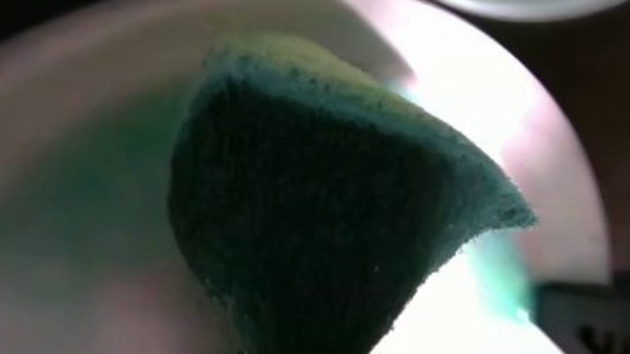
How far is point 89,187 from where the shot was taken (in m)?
0.10

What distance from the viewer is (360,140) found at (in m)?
0.10

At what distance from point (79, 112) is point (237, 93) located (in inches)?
1.25

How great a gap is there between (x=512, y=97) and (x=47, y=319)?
0.13m

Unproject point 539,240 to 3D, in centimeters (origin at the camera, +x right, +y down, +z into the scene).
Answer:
(6.9, 2.0, 14.5)

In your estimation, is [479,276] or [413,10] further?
[479,276]

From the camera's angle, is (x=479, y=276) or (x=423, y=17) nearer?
(x=423, y=17)

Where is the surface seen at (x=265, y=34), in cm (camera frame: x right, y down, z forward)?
(-1.1, -3.1, 10.2)

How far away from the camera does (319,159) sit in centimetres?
10.0

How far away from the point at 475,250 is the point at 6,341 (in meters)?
0.12

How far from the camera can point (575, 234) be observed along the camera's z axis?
0.15 m

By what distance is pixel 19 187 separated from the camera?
9.0 cm

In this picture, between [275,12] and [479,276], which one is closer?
[275,12]

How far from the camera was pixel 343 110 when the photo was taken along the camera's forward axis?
0.339ft

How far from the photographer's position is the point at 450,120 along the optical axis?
125mm

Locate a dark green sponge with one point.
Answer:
[329, 240]

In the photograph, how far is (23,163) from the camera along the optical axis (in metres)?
0.09

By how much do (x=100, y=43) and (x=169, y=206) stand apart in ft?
0.12
